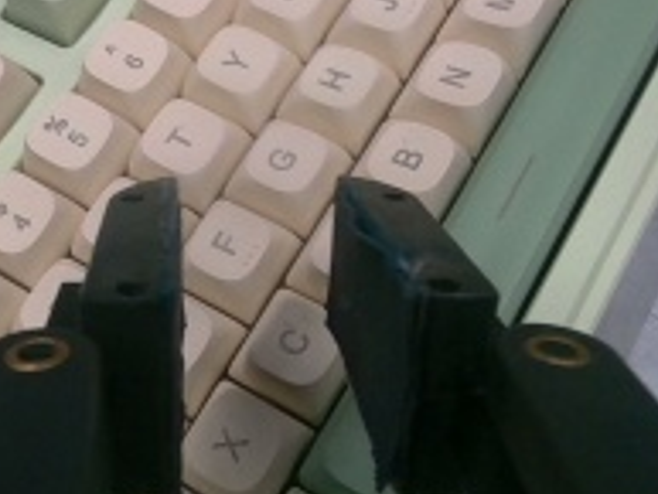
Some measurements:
Input: Can you tell me whether pixel <131, 458> or pixel <656, 90> is closer to the camera?
1) pixel <656, 90> 2) pixel <131, 458>
Output: 2) pixel <131, 458>
Input: What is the distance between the camera and pixel <407, 93>?
1) 9.4 cm 2) 6.3 cm 3) 14.0 cm
Output: 3) 14.0 cm
Input: Estimate the true distance between pixel <451, 403> and pixel <407, 93>.
1) 3.7 cm 2) 7.3 cm
Output: 2) 7.3 cm
Input: Need depth of pixel <438, 240> from the camera.
1) 2.9 cm 2) 16.1 cm 3) 9.1 cm 4) 5.1 cm
Output: 3) 9.1 cm
Input: What's the distance to pixel <451, 403> from the camera position?
1) 18.7 cm 2) 8.3 cm 3) 5.6 cm 4) 12.5 cm
Output: 2) 8.3 cm
Input: Looking at this photo, what's the depth of pixel <656, 304>?
1) 14.8 cm 2) 23.1 cm
Output: 1) 14.8 cm
